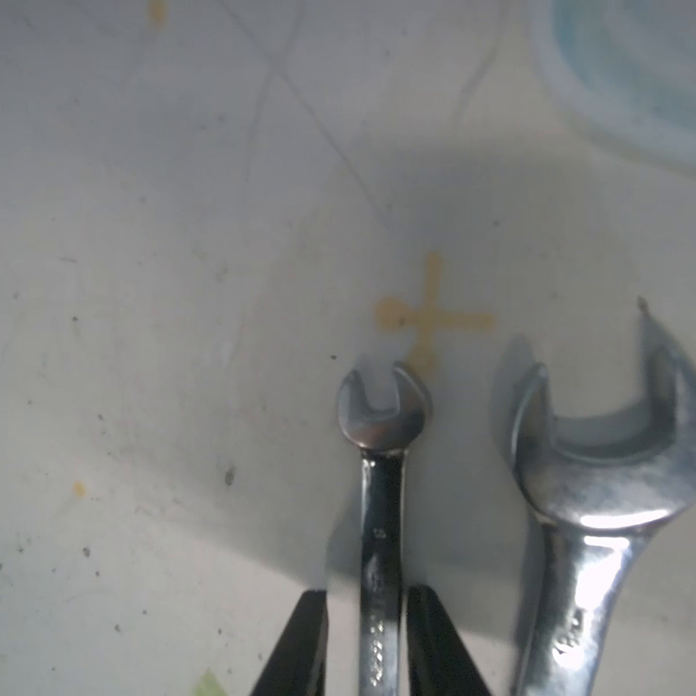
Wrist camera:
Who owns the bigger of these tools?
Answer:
I can't tell from the photo who owns it.
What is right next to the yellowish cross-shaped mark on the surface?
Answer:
The open end of the smaller wrench is right next to the mark, just below it.
sideways move needed to align with the larger wrench at <599, 484>? [cm] No need to be exact.
Answer:
Right: 5 centimeters.
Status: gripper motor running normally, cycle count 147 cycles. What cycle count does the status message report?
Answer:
The status message reports a count of 147 cycles.
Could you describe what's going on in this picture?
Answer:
Two shiny metal open-ended wrenches lie on a pale, scuffed surface dotted with specks and yellowish marks. Dark gripper fingers sit on either side of the smaller wrench at the bottom, and part of a rounded, pale bluish object shows in the top right corner.
Do you know how far the fingertips are from the small wrench at <383, 484>? [cm] No need to be exact.
Answer:
3 centimeters.
